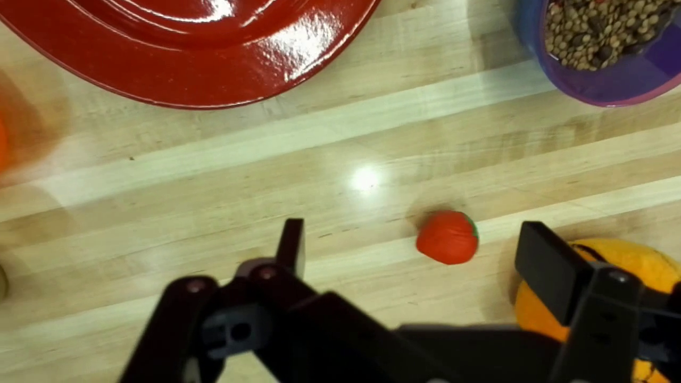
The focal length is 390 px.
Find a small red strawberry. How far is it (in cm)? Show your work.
Location: (448, 237)
Edges: (418, 232), (478, 242)
Size in pixels = √((478 - 418)² + (242 - 232)²) = 61 px
Real size ≈ 4.8 cm
Depth = focal length · real size / size in pixels = 390 · 4.8 / 61 = 30.7 cm
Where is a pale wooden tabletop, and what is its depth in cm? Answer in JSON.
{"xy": [212, 185], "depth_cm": 31.0}
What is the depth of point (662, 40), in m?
0.247
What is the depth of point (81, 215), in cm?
31.3
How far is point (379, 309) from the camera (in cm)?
38.8
